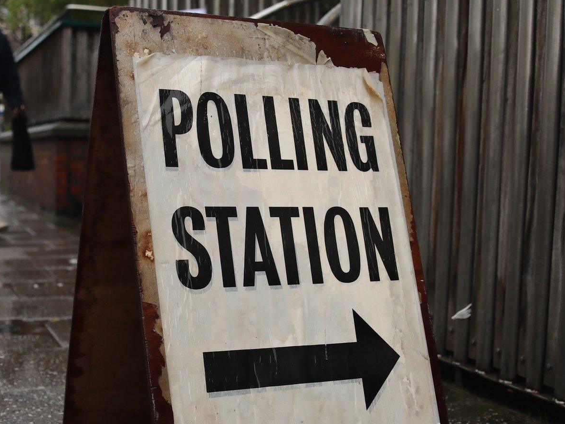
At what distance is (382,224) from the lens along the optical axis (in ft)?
7.26

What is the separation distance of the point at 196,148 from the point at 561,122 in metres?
1.34

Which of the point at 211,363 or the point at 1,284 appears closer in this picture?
the point at 211,363

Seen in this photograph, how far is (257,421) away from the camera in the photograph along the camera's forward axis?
1.90 m

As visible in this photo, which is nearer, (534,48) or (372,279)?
(372,279)

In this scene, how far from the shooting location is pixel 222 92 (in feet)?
6.96

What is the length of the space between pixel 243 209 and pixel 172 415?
541 millimetres

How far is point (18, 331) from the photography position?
407 cm

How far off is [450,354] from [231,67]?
168 cm

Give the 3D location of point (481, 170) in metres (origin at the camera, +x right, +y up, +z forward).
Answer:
(0.76, 0.16, 3.07)

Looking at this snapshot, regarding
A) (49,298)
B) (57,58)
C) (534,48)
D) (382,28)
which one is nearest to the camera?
(534,48)

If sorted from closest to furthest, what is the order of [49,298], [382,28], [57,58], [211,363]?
[211,363] < [382,28] < [49,298] < [57,58]

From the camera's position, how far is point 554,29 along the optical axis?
2.70 meters

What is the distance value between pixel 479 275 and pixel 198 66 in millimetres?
1493

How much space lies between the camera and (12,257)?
6.44m

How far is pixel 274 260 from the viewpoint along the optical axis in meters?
2.05

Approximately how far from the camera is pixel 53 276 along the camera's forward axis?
5665 mm

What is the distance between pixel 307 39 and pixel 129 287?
91 centimetres

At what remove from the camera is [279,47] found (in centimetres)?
225

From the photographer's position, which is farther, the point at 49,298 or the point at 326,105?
the point at 49,298

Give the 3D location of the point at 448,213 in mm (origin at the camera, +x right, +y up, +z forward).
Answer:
(665, -7, 3227)

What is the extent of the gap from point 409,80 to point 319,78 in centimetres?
123

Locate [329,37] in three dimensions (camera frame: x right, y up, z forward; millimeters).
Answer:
(134, 503, 2319)
